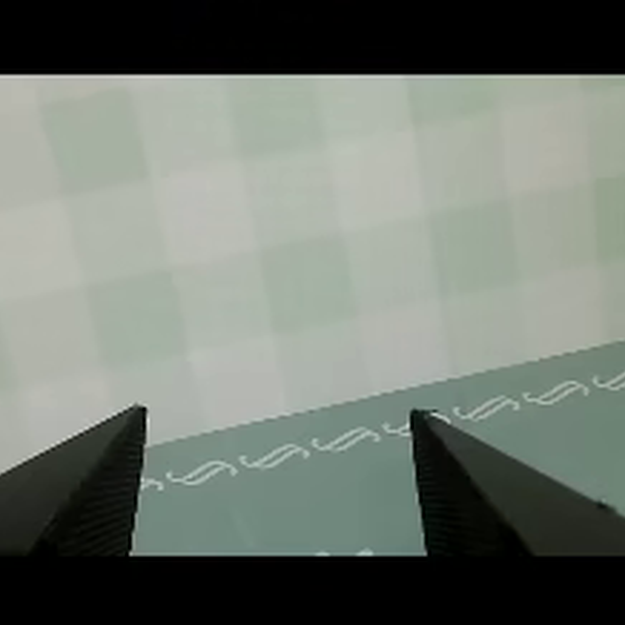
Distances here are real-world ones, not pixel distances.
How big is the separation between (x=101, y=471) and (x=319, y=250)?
0.226 m

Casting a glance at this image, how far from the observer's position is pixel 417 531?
0.335 m

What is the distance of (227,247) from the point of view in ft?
0.999

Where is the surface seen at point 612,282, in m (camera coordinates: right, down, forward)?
(0.141, -0.014, 0.329)

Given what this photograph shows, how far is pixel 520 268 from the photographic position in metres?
0.322

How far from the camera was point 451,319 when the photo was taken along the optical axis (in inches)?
12.68

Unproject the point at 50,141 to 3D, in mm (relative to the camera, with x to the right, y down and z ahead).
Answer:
(-111, -72, 289)

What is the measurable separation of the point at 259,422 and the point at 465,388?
0.324 ft

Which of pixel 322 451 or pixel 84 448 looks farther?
pixel 322 451

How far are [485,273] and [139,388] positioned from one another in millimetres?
167

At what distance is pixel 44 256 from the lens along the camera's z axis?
29.5cm

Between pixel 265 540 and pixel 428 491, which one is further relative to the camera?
pixel 265 540

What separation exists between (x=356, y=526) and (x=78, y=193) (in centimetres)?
20.1

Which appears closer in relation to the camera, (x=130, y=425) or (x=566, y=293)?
(x=130, y=425)

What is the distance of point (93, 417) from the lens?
0.308 meters

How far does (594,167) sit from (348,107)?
0.116m

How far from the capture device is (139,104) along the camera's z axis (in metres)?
0.291

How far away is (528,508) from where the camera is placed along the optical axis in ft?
0.259

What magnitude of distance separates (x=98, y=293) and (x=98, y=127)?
0.071m

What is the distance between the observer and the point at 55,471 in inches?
3.42

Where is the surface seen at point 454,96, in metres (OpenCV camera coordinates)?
(0.062, -0.095, 0.307)
